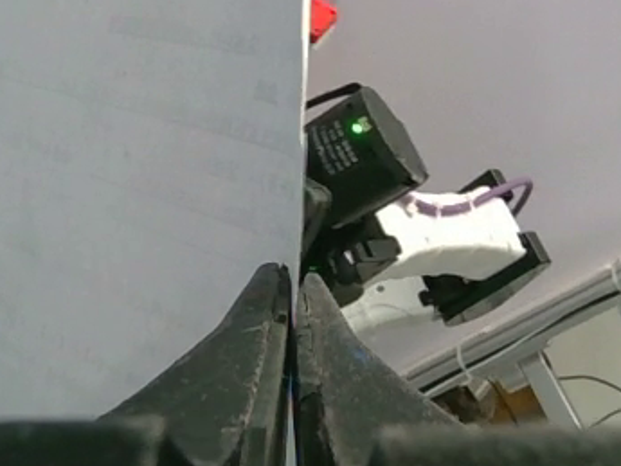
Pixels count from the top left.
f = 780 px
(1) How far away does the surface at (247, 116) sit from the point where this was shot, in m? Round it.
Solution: Roughly 0.16 meters.
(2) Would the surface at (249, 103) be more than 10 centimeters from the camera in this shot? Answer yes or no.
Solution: Yes
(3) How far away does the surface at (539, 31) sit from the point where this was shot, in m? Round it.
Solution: Its depth is about 0.80 meters.
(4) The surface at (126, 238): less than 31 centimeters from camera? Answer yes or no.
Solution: Yes
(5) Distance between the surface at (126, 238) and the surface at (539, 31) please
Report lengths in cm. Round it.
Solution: The distance is about 72 centimeters.
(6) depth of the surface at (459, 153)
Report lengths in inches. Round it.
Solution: The camera is 35 inches from the surface at (459, 153).
